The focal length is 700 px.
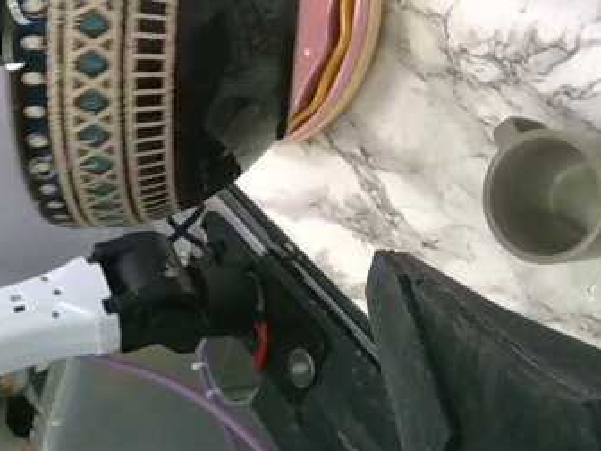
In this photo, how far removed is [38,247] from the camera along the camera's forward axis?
2.702 feet

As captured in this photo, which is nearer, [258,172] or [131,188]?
[131,188]

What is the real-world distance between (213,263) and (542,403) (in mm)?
586

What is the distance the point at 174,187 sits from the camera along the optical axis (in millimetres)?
166

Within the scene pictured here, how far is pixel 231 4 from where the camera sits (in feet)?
0.497

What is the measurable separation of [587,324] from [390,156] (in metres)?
0.173

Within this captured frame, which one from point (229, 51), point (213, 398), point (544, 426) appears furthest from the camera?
point (213, 398)

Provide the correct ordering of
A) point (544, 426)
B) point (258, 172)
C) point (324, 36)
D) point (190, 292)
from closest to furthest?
point (544, 426), point (324, 36), point (190, 292), point (258, 172)

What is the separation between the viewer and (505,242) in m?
0.383

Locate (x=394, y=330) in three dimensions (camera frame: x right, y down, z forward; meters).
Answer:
(0.018, 0.021, 0.145)

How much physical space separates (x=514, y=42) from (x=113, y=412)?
63.5 cm

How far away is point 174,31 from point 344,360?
0.433 meters

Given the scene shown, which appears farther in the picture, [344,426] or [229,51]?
[344,426]

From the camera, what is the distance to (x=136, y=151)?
152 mm

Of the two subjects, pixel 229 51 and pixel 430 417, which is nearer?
pixel 430 417

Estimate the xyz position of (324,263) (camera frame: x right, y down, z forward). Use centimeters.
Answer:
(1.7, 3.0, 56.6)

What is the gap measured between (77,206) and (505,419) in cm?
10.7

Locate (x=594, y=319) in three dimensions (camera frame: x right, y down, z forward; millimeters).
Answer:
(156, 49, 404)

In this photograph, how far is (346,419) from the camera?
1.787 ft

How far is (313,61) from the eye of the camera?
49.5 cm

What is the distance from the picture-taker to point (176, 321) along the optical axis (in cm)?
54.1

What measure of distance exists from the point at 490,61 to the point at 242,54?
0.329 meters

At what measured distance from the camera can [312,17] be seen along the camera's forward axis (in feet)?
1.647
